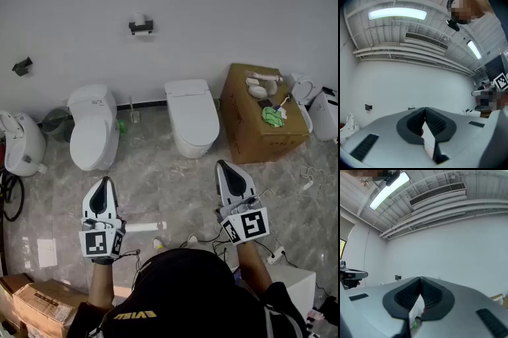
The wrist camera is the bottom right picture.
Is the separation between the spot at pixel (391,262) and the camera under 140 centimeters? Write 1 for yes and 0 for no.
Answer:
0
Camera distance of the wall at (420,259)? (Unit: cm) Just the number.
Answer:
145.9
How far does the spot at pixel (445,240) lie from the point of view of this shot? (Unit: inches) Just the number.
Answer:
51.5
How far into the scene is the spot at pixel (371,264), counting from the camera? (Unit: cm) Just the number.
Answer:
168.8
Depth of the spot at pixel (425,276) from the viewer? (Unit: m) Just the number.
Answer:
1.296
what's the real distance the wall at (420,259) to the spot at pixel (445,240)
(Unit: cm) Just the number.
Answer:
76.7
